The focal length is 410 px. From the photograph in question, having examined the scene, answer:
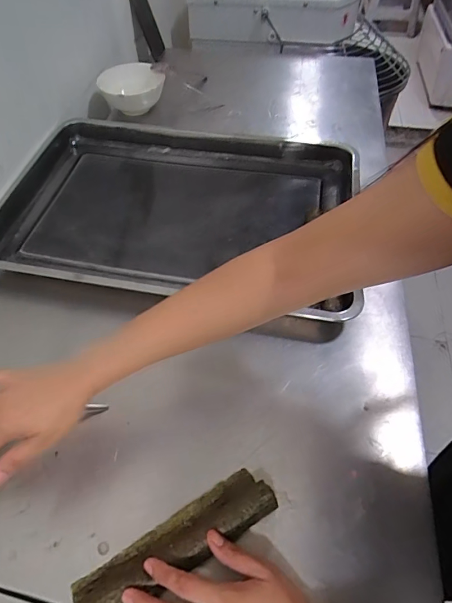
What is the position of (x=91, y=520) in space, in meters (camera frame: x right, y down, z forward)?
(-0.139, 0.223, 0.431)

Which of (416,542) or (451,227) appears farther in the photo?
(416,542)

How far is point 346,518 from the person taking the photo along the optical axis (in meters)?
0.439

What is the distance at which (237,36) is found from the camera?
44.39 inches

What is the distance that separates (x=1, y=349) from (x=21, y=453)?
26.7cm

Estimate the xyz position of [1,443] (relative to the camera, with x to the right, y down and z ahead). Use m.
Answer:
(-0.211, 0.132, 0.381)

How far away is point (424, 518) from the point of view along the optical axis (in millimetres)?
438

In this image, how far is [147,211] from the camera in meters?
0.697

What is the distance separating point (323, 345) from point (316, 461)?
0.146 meters

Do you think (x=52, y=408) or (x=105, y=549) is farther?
(x=105, y=549)

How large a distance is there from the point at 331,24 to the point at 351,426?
1.085m

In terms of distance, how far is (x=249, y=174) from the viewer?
0.744m

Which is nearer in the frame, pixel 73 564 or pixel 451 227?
pixel 451 227

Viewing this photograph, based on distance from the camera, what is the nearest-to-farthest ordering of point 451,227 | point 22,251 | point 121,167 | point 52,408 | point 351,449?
1. point 451,227
2. point 52,408
3. point 351,449
4. point 22,251
5. point 121,167

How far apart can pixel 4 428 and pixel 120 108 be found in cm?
72.5

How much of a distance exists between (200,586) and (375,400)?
10.87 inches

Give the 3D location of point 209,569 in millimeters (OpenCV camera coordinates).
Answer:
(-17, 255, 415)

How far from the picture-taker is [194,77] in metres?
0.901

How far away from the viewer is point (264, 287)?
0.369 meters

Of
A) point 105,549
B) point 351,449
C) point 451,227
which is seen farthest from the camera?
point 351,449

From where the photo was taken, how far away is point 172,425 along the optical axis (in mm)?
498

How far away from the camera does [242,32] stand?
1.117 meters

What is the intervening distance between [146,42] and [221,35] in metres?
0.231
